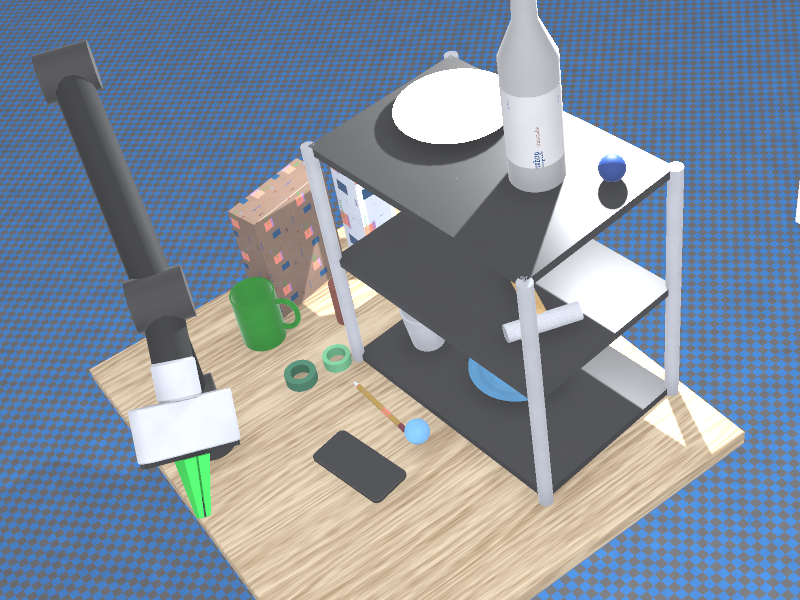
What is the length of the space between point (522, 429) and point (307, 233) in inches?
20.23

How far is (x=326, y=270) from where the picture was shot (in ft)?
7.12

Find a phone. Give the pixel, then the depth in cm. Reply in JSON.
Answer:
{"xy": [359, 466], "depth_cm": 186.7}

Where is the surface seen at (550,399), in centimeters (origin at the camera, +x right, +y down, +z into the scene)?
(23.3, 15.4, 190.0)

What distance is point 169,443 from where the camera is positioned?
135.4cm

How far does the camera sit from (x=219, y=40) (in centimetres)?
457.9

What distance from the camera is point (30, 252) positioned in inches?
151.41

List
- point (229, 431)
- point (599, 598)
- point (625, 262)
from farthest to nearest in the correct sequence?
point (599, 598)
point (625, 262)
point (229, 431)

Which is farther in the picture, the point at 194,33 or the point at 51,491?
the point at 194,33

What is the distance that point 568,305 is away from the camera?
66.98 inches

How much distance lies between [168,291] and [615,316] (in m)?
0.66

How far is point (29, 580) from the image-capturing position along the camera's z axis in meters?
2.96

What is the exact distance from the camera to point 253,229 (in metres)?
1.99

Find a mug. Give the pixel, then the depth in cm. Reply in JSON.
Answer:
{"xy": [260, 313], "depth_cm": 202.3}

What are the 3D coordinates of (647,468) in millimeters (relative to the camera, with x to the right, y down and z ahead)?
(363, 247, 1799)

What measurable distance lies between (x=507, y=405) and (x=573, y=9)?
9.175 feet

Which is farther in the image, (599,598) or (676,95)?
(676,95)

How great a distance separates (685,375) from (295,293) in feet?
4.45

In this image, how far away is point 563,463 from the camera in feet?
5.94
